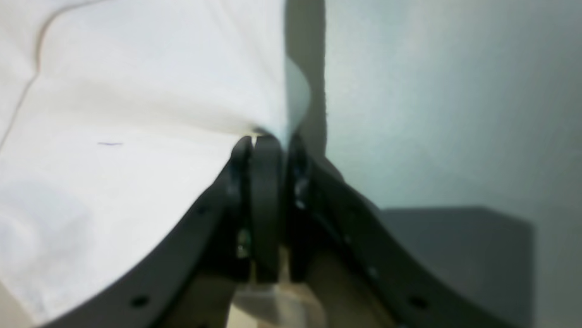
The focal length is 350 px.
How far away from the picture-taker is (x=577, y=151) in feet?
0.345

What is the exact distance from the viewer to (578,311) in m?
0.106

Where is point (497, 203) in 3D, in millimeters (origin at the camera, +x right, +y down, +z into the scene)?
(68, 13, 111)

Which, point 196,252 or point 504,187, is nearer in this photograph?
point 196,252

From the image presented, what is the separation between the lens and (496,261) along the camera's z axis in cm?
11.2

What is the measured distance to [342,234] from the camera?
7.7 centimetres

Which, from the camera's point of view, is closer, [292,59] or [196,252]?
[196,252]

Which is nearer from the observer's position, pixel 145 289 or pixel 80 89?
pixel 145 289

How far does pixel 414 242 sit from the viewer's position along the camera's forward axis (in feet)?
0.386

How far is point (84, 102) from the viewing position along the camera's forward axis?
0.450 ft

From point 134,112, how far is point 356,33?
0.283ft

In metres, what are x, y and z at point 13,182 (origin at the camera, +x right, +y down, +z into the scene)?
(-0.115, 0.008, 0.146)

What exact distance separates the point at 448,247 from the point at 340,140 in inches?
2.04

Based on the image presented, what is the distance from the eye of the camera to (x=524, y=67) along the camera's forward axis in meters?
0.108

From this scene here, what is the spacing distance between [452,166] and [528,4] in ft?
0.179

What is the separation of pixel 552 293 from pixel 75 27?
7.61 inches

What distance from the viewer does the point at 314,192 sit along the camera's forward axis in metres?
0.093

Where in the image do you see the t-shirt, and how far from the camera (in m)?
(148, 77), 0.128 m
